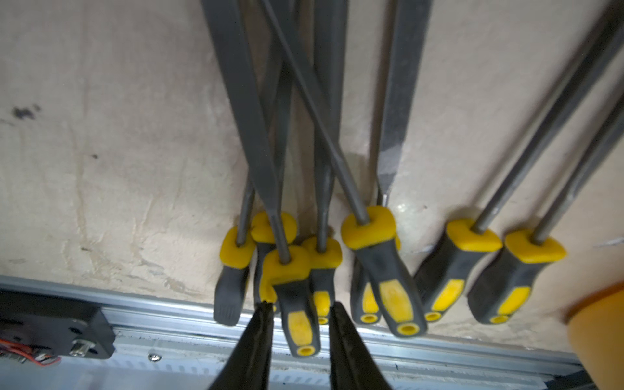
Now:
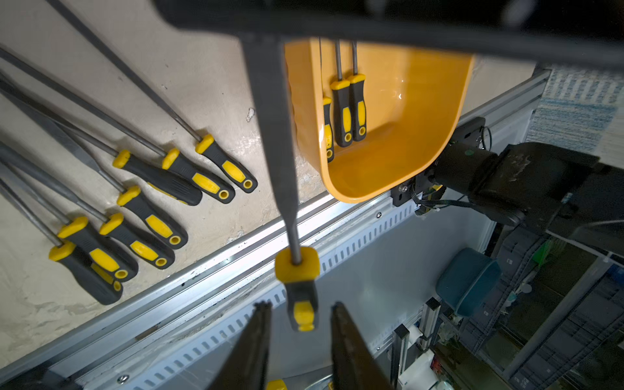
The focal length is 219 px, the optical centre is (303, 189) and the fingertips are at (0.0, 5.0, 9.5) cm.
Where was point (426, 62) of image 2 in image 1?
out of view
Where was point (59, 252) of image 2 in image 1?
[233, 253]
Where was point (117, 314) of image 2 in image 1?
[204, 310]
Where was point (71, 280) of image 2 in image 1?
[202, 262]
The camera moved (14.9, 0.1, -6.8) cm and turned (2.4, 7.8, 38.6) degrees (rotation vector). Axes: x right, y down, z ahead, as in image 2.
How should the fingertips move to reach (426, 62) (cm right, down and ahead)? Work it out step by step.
In image 1: out of view, so can't triangulate
Depth ≈ 21.0 cm
Right of the camera ≈ 11.9 cm
Down from the camera ≈ -11.5 cm
From the fingertips = (right, down, depth) - fingertips = (11.9, -11.5, 21.0) - (0.0, 5.0, 9.5) = (11.9, -16.5, 11.5) cm
Would closing now pinch that exact spot? no
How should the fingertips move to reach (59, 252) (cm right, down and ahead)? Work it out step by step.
In image 1: (233, 253)
Lens distortion: small
With the camera's turn undone = (233, 253) rotated by (-2.4, -7.8, -38.6) degrees = (262, 307)
Disparity in x = 262 - 59 = 203 px
Pixels from centre = 262 - 303 = -41 px
Depth = (focal length × move right - pixels from centre × move ahead) / disparity = (219 × 14.9 - (-41) × (-6.8)) / 203 = (3263.1 - 278.8) / 203 = 2984.3 / 203 = 14.7 cm
Right of the camera ≈ -16.5 cm
Down from the camera ≈ 4.0 cm
From the fingertips = (right, down, depth) - fingertips = (-16.5, 4.0, 14.7) - (0.0, 5.0, 9.5) = (-16.5, -1.0, 5.2) cm
Would closing now pinch that exact spot? no
